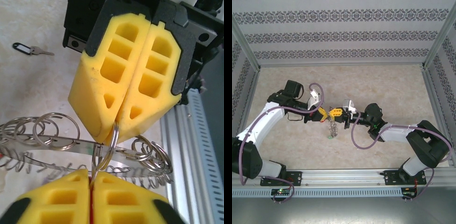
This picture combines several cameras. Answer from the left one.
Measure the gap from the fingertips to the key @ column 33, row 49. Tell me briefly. Approximately 38.1 centimeters.
